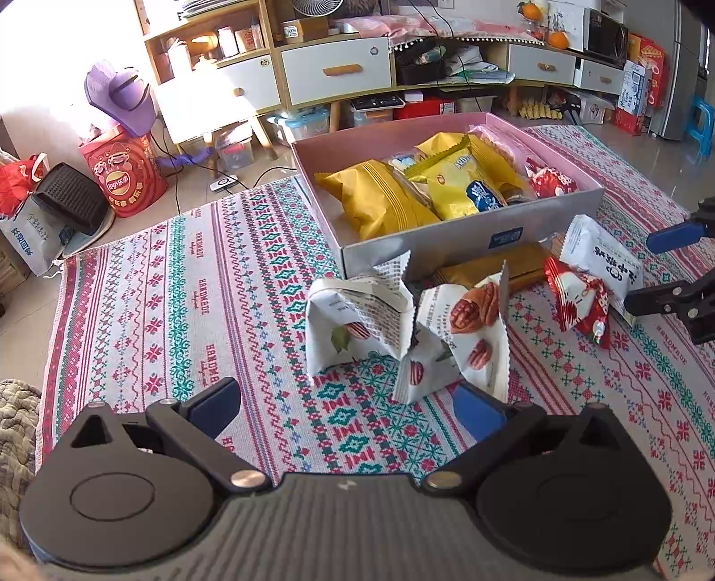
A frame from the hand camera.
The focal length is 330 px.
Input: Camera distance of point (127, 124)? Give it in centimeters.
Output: 78.6
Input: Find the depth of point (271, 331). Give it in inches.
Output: 8.7
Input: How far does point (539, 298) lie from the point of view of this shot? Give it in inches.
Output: 8.2
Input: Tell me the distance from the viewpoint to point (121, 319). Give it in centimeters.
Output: 24.2
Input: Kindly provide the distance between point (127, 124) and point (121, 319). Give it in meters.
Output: 0.965
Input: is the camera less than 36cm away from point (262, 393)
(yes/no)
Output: Yes.
